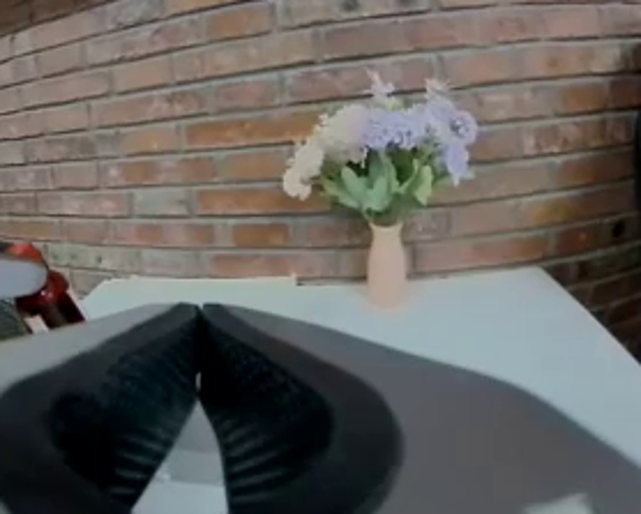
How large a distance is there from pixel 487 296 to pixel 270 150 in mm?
408

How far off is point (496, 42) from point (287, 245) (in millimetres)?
463

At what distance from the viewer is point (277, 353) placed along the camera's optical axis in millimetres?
89

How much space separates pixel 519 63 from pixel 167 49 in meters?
0.57

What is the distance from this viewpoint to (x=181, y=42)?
44.7cm

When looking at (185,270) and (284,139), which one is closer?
(284,139)

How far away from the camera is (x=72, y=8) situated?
1.309ft

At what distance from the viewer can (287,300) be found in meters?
0.46

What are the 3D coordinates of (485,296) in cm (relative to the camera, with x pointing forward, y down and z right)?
(57.8, 6.9, 25.6)

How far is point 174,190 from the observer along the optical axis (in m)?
0.56

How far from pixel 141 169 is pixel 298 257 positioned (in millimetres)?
316

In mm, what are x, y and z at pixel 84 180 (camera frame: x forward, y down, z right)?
(552, -122, -443)

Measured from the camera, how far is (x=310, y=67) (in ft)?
1.57

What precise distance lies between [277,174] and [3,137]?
1.993ft

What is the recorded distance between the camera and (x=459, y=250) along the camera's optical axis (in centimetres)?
61.3

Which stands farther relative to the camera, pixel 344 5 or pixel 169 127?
pixel 169 127

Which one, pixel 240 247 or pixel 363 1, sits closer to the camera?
pixel 363 1

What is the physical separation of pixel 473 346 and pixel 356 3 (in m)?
0.50

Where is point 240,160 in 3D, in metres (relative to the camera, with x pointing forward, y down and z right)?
(0.538, -0.152, -0.124)

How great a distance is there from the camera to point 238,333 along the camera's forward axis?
0.10 metres

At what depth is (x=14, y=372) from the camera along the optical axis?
58 mm
